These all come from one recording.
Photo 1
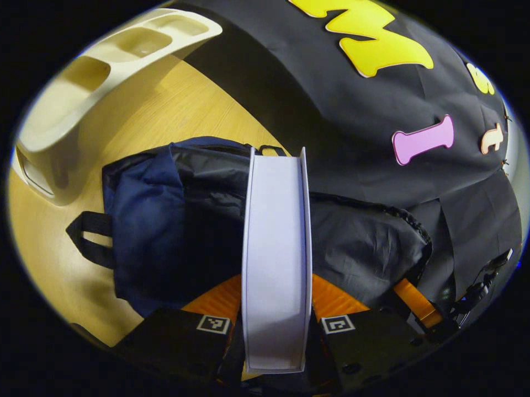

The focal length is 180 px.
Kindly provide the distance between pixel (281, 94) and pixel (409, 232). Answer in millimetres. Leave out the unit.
435
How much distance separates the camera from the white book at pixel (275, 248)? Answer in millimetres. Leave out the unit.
105
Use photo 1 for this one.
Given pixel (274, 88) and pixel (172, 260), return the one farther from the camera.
pixel (274, 88)
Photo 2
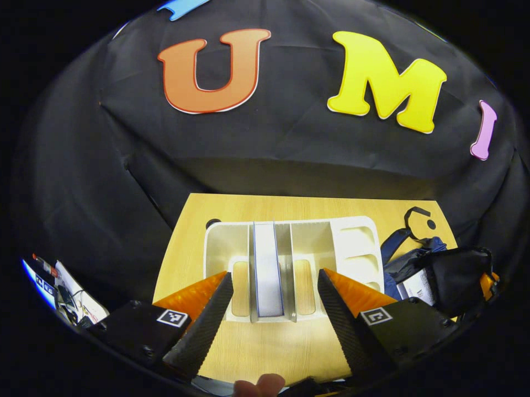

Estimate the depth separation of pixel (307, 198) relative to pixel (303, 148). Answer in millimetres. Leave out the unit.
154
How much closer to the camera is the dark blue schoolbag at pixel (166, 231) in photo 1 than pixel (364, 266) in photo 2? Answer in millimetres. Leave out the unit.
90
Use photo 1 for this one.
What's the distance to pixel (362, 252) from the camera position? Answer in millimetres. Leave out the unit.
180
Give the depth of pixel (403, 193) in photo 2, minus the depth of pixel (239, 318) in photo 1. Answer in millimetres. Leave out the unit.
442
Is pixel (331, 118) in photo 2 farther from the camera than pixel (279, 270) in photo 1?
Yep.
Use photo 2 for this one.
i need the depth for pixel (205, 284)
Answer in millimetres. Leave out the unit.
118
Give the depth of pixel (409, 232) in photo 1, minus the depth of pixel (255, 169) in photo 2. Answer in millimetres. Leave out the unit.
-337
